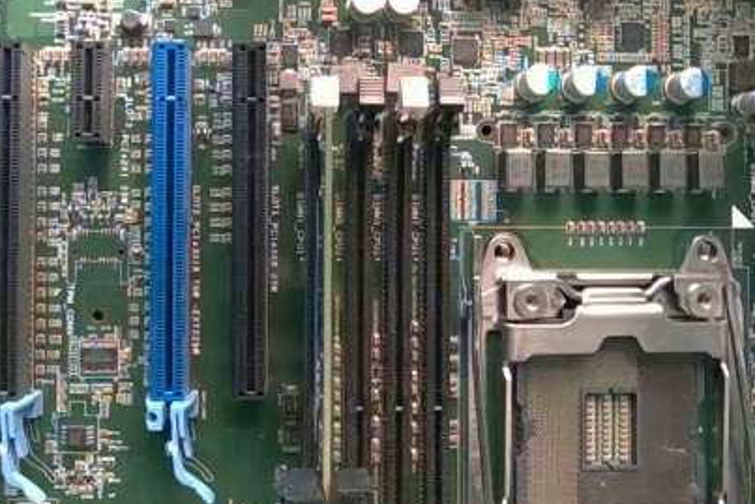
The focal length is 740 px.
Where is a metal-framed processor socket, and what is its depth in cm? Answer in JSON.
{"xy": [613, 400], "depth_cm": 19.7}
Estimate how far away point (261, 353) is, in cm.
19.2
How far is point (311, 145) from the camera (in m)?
0.195
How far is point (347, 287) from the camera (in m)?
0.196
